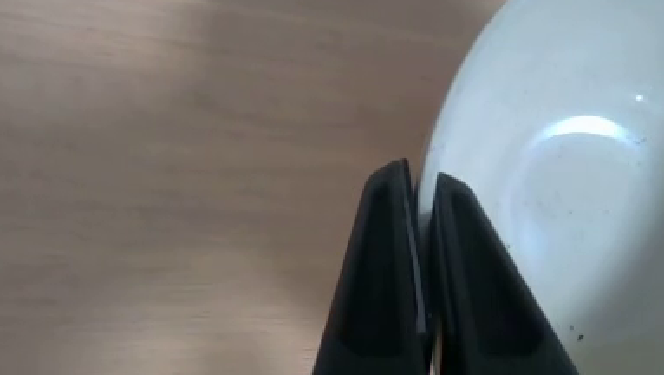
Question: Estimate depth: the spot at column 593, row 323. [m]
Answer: 0.187 m

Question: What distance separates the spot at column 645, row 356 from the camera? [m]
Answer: 0.180 m

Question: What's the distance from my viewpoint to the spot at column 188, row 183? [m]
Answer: 0.163 m

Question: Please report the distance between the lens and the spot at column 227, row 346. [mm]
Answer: 152 mm

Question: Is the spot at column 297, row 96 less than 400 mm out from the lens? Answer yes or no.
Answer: yes

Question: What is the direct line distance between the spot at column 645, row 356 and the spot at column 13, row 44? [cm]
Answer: 21.5 cm

